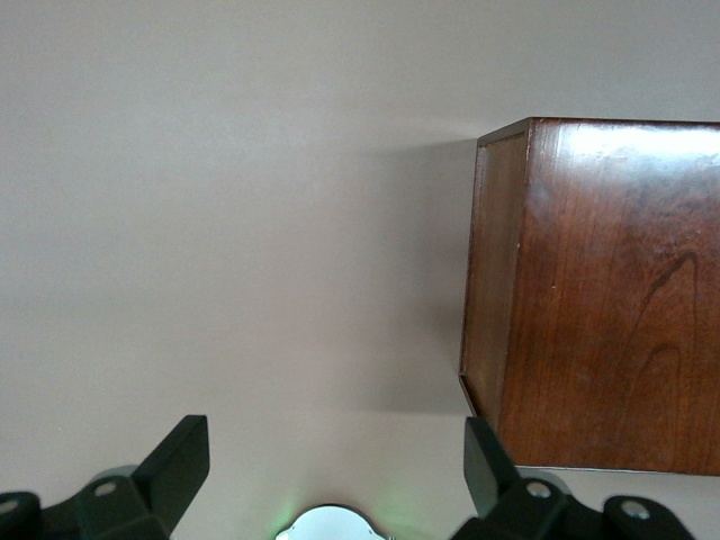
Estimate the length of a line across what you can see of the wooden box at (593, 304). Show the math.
True size ≈ 33.9 cm
Endpoints: (588, 466), (600, 120)
Apparent size = √((600 − 588)² + (466 − 120)²) = 346 px
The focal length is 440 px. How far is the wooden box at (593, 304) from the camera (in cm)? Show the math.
Distance = focal length × true size / apparent size = 440 × 33.9 / 346 = 43.1 cm
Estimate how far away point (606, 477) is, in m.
0.687
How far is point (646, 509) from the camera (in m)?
0.094
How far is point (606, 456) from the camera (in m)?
0.441
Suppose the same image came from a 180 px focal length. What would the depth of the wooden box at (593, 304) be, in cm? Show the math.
Distance = focal length × true size / apparent size = 180 × 33.9 / 346 = 17.6 cm
